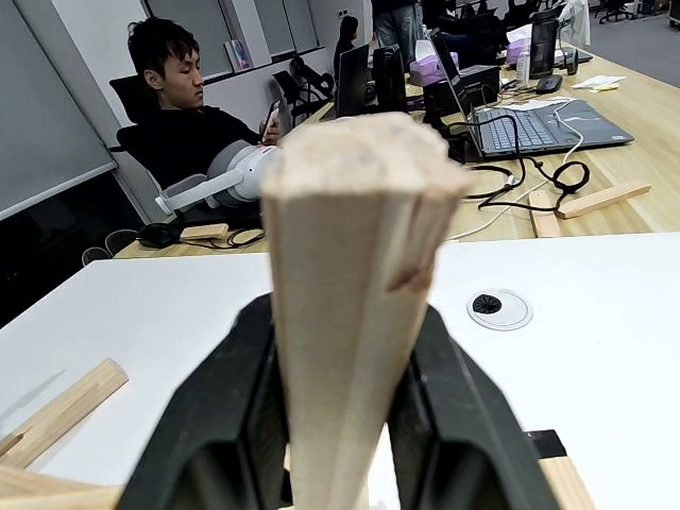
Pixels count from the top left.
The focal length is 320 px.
Which is farther out, the point at (53, 81) or the point at (517, 78)?
point at (53, 81)

Which is farther out, the point at (57, 35) or the point at (30, 405)?
point at (57, 35)

Which is farther out, the point at (54, 23) or the point at (464, 320)?
point at (54, 23)

is the camera less than 86cm away from the point at (172, 262)
yes

What distance separates the point at (53, 81) from the point at (517, 78) in centimetres?
180.8

